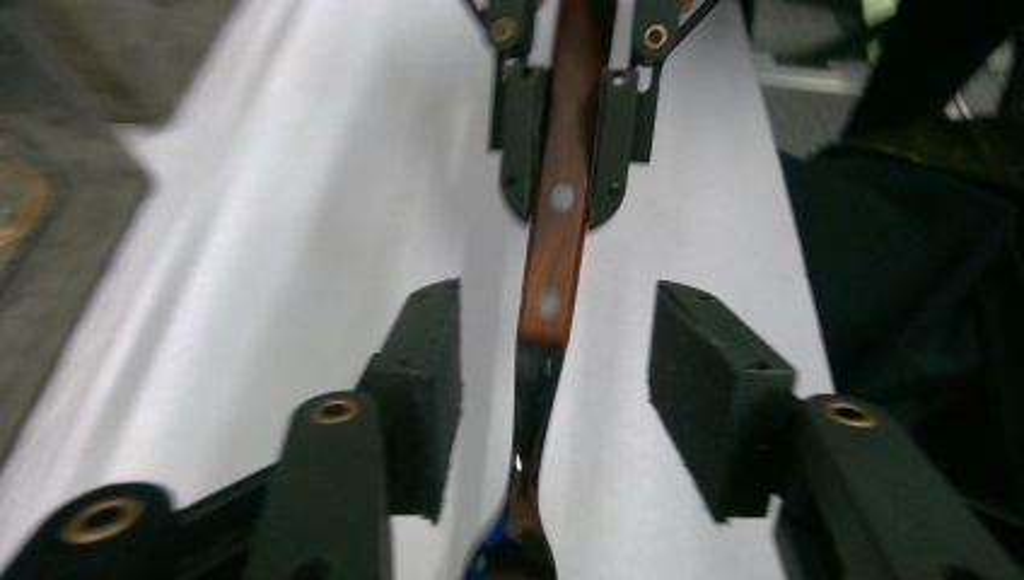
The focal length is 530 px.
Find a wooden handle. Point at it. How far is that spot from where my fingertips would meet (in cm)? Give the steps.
Where the fingertips would meet: pixel (556, 325), depth ≈ 11.4 cm
Wooden handle: pixel (559, 213), depth ≈ 11.6 cm
Ahead = object depth - fingertip depth = 11.6 - 11.4 = 0.2 cm
Right of the fingertips ≈ 0.1 cm
Down from the fingertips ≈ -2.4 cm
Straight-line distance = sqrt(ahead^2 + right^2 + down^2) = sqrt(0.2^2 + 0.1^2 + (-2.4)^2) = 2.4 cm
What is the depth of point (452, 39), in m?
0.260
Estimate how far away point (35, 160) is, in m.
0.159
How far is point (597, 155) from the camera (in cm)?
11.1
